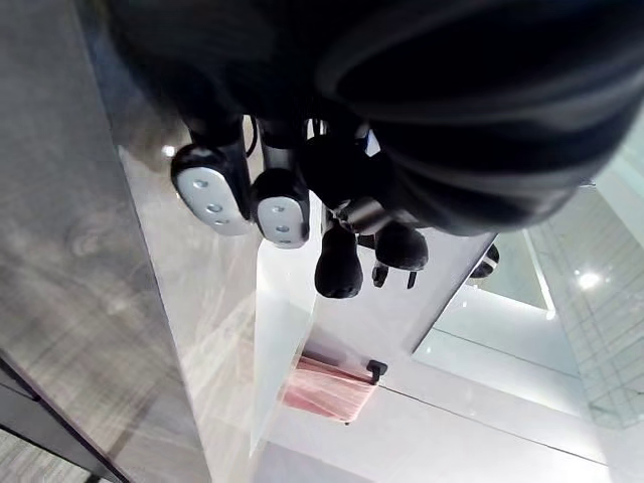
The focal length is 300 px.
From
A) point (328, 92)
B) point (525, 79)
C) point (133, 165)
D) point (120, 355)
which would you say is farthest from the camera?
point (120, 355)

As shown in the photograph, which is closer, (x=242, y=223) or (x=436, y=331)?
(x=242, y=223)

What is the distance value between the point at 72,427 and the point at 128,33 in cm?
28.3

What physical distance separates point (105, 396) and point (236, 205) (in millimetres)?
167

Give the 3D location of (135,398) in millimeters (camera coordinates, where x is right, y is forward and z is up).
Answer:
(-112, 175, -83)

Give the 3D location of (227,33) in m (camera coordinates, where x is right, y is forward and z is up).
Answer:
(-0.019, 0.056, 0.040)

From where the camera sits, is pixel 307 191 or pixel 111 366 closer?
pixel 307 191

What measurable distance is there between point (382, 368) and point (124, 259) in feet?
3.219

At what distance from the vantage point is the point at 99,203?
85 mm

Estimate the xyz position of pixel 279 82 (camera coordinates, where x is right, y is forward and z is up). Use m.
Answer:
(-0.011, 0.066, 0.037)

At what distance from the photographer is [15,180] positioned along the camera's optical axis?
8.1cm

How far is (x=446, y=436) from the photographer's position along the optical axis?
1.185 meters

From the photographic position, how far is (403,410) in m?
1.121

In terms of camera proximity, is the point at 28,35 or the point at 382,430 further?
the point at 382,430

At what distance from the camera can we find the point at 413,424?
1.176 m

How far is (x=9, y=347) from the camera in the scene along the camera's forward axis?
155 mm

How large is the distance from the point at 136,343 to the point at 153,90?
10.6 cm

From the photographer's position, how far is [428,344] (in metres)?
0.926

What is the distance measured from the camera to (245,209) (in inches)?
3.93

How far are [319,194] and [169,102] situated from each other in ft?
0.159

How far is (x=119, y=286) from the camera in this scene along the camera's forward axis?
0.108 m

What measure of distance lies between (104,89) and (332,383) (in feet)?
3.627

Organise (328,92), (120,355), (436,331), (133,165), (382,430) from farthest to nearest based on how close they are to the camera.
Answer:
(382,430) → (436,331) → (120,355) → (133,165) → (328,92)
